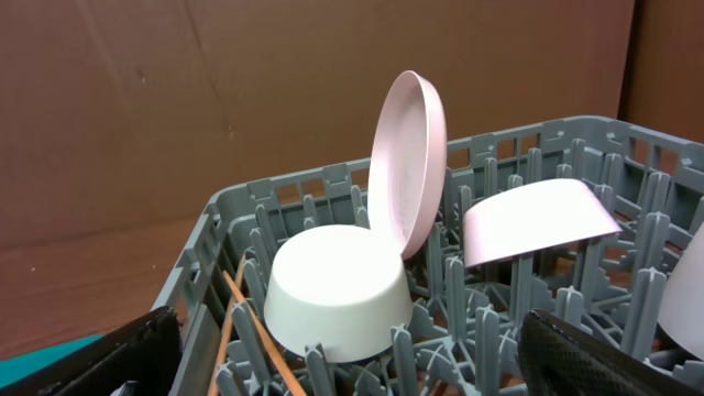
gap fingertips the grey dish rack @ <453, 350>	8.7 inches
